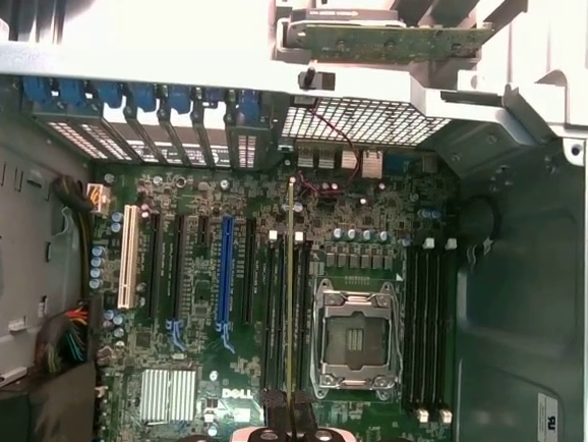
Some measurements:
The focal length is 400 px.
(1) What depth does the camera see the motherboard at (275, 254) at? No need to be exact.
Solution: Its depth is about 353 mm.
(2) How far into the scene is the CPU socket at (356, 351), counting from the camera? No need to be exact.
Solution: Maybe 350 mm.
(3) Does the CPU socket at (356, 351) measure wider than 38 mm across? Write 1 for yes and 0 for no.
Solution: 1
